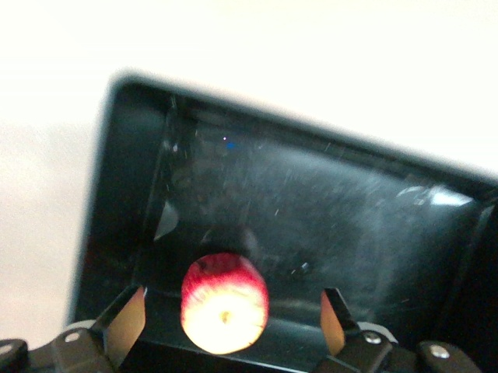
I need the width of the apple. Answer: 6.9 centimetres.
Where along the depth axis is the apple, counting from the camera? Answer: 22.1 centimetres.
